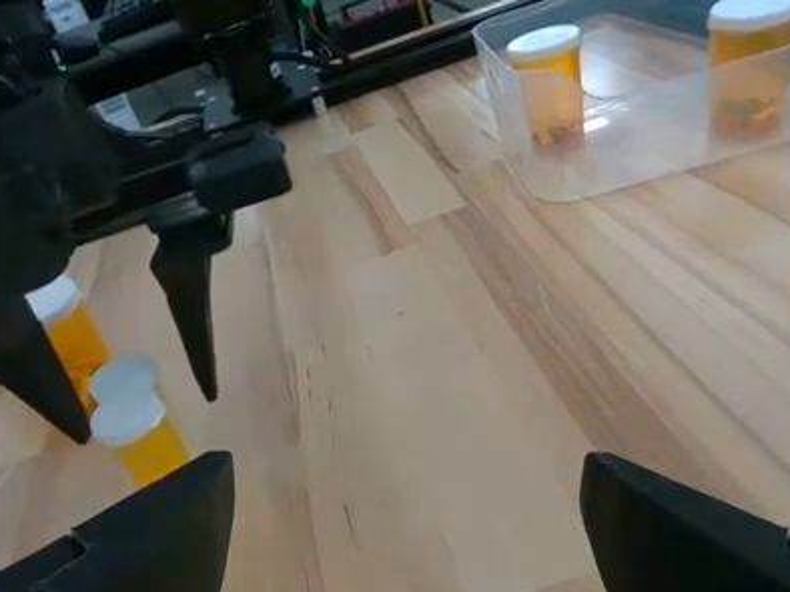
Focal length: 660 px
Operator: If a printed copy of the photo were rotated by 180 degrees once, where would the small bottle near (63, 312) be, left or right?
Robot: right
Operator: If a horizontal line swept up the image from its bottom edge, which would it touch first, the small bottle near (63, 312) or the round white cap near (544, 43)?
Robot: the small bottle
Operator: To set a cup down right next to the small bottle near (63, 312), which side of the image should it go on, left or right?
Robot: left
